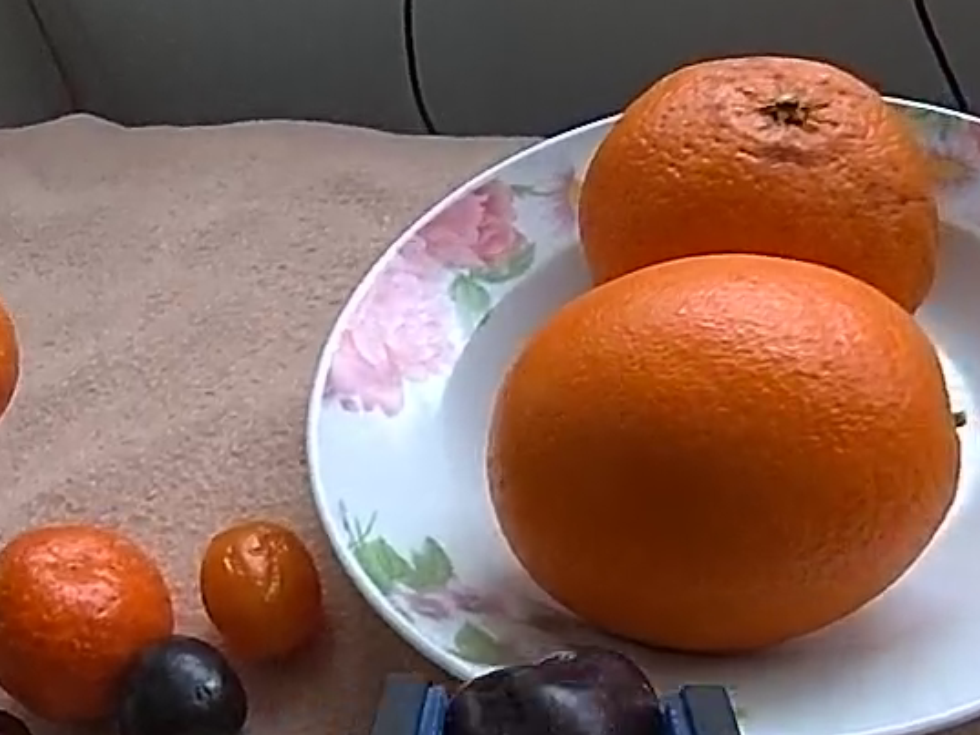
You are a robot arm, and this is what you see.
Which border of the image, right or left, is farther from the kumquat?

Right.

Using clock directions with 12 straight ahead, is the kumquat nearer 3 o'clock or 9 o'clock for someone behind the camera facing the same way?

9 o'clock.

